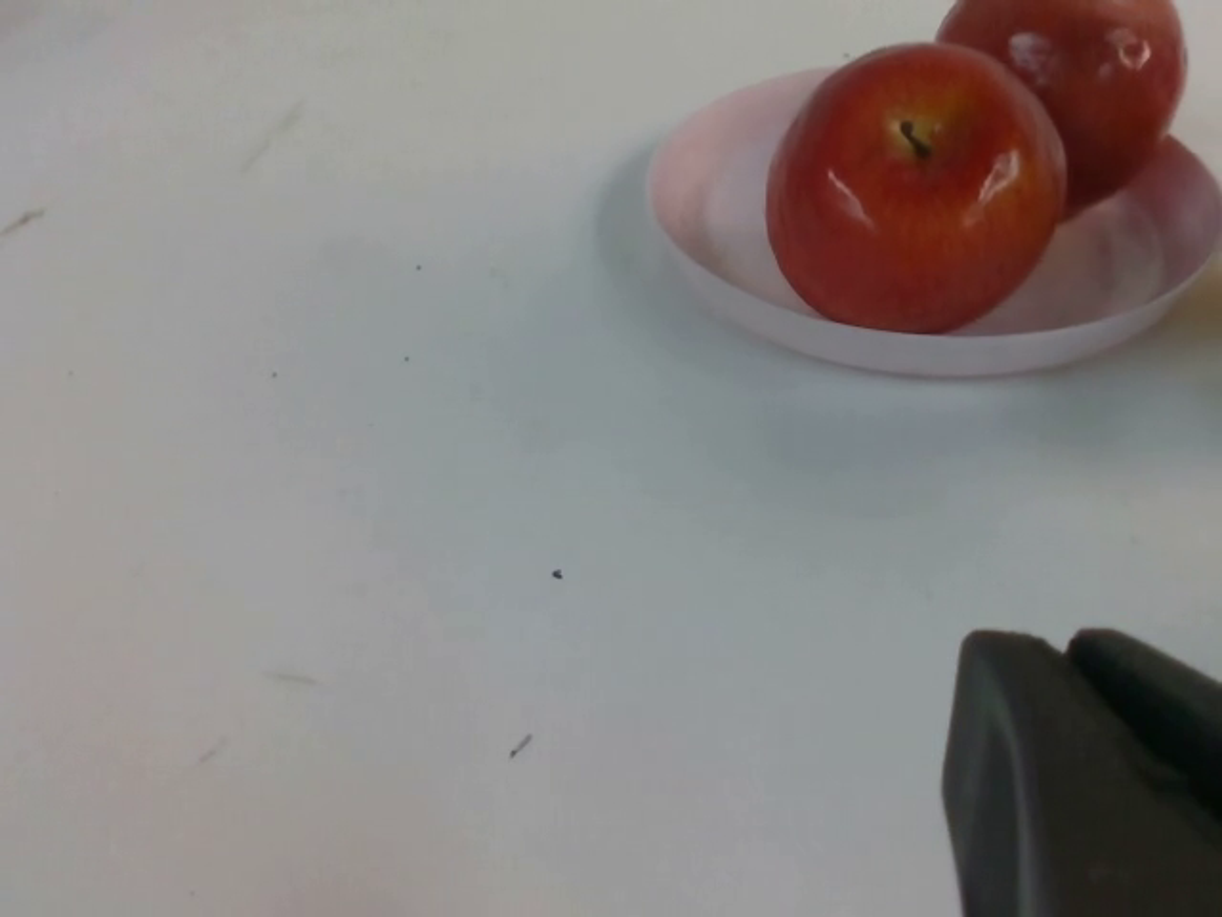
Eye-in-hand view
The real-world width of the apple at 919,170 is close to 3.1 in.
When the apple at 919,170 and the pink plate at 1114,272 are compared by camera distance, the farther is the pink plate.
